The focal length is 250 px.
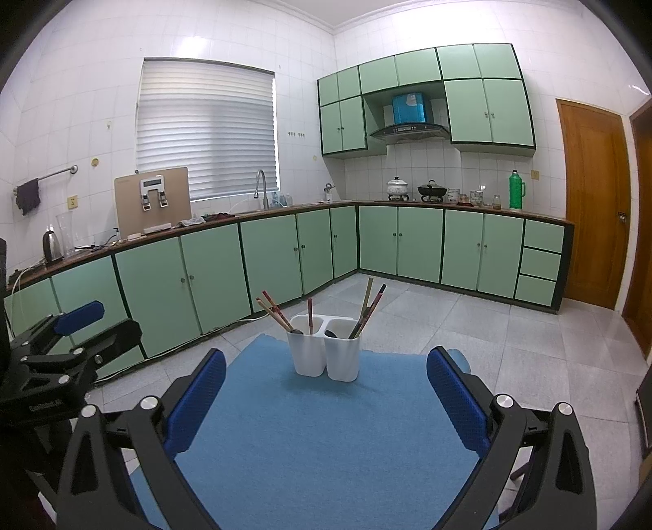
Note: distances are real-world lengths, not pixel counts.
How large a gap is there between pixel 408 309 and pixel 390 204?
105.7cm

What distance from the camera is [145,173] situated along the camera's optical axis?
121.2 centimetres

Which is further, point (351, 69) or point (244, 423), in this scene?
point (351, 69)

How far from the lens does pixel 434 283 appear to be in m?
2.24

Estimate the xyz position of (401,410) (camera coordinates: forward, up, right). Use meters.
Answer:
(0.412, -0.252, 0.143)

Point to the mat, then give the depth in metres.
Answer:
(322, 440), 0.362 metres

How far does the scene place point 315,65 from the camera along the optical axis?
237.5cm

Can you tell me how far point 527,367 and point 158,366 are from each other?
225.0cm

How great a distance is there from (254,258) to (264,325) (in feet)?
1.61

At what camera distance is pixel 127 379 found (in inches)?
43.16

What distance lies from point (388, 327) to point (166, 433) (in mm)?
1703

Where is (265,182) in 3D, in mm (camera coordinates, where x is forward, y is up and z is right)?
(2102, 862, -548)

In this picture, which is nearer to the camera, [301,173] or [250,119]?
[250,119]

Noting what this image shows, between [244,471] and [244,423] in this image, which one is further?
[244,423]

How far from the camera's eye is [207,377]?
0.300ft

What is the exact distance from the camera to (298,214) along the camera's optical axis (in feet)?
6.48

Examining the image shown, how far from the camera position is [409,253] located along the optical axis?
234.3 centimetres

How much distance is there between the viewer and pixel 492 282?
1.83m
